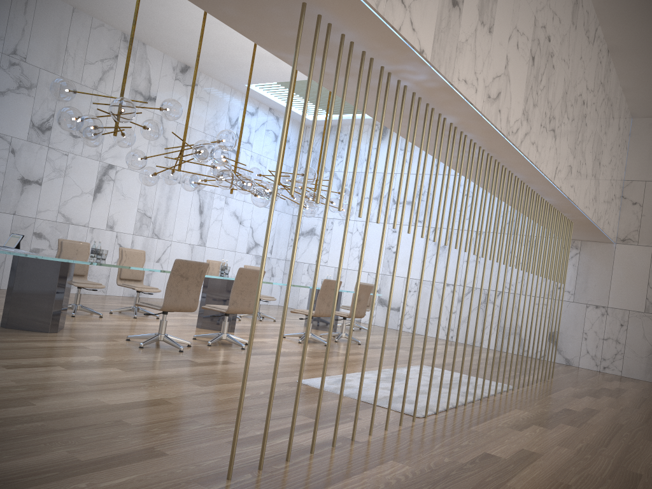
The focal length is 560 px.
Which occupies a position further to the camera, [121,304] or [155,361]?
[121,304]

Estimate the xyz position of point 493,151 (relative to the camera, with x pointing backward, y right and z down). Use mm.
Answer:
(-5494, 1626, -908)

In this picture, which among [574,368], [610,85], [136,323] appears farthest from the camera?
[574,368]

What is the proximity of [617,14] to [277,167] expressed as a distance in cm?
663

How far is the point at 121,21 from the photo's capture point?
402 inches

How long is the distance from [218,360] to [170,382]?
134 centimetres

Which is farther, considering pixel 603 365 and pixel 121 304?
pixel 603 365

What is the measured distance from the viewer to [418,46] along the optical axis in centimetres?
342

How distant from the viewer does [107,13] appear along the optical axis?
9897mm

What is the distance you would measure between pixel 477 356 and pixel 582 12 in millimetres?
5884

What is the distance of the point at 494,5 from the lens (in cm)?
439

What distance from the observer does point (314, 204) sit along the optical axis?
9.32m

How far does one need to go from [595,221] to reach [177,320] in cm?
672

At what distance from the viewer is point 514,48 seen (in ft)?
16.1

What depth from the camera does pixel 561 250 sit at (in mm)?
8434

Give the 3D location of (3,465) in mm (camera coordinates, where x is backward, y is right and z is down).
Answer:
(-2571, -1469, 1005)

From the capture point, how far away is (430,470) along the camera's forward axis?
3.41 meters

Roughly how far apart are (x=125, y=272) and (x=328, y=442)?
5.94 meters

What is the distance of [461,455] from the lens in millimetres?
3837

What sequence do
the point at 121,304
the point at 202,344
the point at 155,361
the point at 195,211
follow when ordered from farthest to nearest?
the point at 195,211 → the point at 121,304 → the point at 202,344 → the point at 155,361

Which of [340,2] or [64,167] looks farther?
[64,167]

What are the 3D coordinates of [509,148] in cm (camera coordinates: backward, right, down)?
(-531, 172, -90)

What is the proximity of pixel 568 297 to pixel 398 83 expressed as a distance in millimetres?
8959
